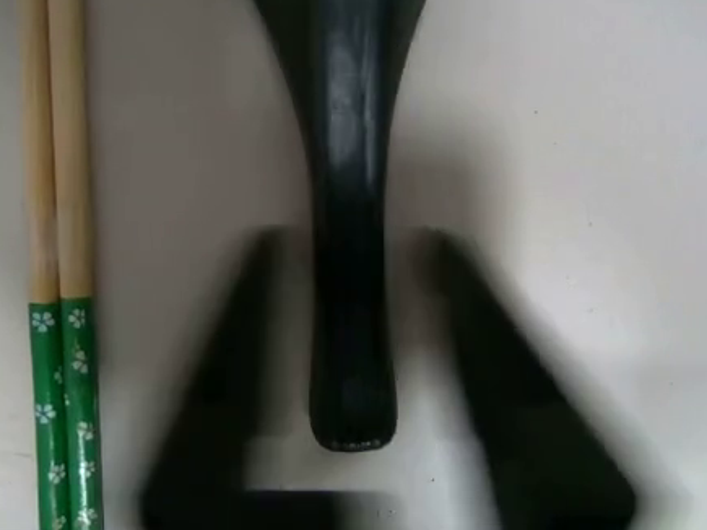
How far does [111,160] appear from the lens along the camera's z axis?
5.46 inches

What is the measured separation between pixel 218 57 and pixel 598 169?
109 millimetres

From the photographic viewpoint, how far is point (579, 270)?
6.22 inches

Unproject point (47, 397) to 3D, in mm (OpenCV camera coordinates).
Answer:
(-82, 35, 137)

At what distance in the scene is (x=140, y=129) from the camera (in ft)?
0.45

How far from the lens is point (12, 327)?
0.471 ft

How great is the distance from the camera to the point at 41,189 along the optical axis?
5.19 inches

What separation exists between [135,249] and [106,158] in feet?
0.08

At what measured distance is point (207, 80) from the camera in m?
0.14

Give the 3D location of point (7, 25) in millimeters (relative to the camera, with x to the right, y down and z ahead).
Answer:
(-88, -61, 129)

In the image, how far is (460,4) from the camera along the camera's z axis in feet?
0.46

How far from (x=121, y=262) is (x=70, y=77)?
0.163 ft

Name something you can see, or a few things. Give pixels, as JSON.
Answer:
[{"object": "spoon", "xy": [351, 129]}]

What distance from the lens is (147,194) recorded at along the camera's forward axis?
0.463 ft
